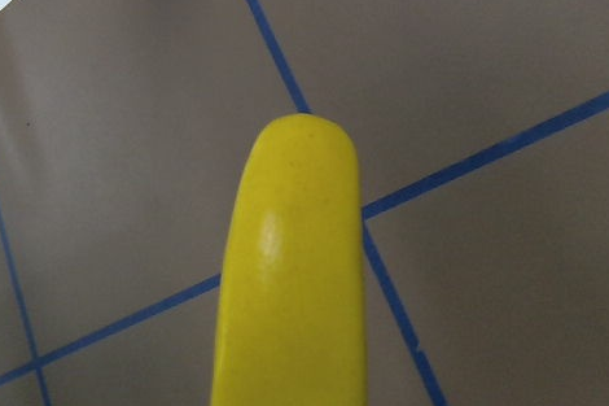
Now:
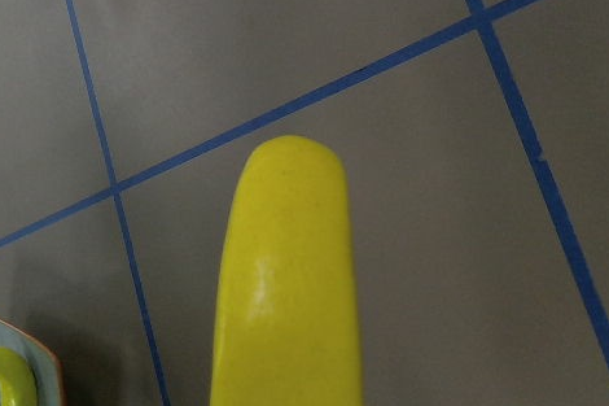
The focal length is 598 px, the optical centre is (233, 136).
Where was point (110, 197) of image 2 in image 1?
[33, 372]
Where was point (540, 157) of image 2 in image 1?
[418, 348]
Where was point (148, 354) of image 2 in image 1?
out of view
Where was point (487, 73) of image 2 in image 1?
[366, 267]
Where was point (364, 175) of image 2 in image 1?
hidden
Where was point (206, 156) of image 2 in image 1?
[123, 334]
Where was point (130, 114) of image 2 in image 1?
[49, 288]
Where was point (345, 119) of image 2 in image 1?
hidden
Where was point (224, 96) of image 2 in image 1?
[137, 275]
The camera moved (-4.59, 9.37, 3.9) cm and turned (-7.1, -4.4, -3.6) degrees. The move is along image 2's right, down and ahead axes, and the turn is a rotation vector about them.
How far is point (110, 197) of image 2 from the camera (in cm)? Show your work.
Match in image 1: (33, 372)
Lens distortion: small
With the camera's turn undone = (33, 372) rotated by (7.1, 4.4, 3.6) degrees = (78, 275)
Parallax in y = 275 - 197 = 78 px
Pixels from centre = 275 - 136 = 139 px
Depth = (focal length · move down - pixels from centre · move ahead) / parallax = (598 · 9.37 - 139 · 3.9) / 78 = (5603.26 - 542.1) / 78 = 5061.16 / 78 = 64.9 cm
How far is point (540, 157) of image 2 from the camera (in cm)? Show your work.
Match in image 1: (418, 348)
Lens distortion: small
With the camera's turn undone = (418, 348) rotated by (7.1, 4.4, 3.6) degrees = (450, 284)
Parallax in y = 284 - 157 = 127 px
Pixels from centre = 284 - 136 = 148 px
Depth = (focal length · move down - pixels from centre · move ahead) / parallax = (598 · 9.37 - 148 · 3.9) / 127 = (5603.26 - 577.2) / 127 = 5026.06 / 127 = 39.6 cm
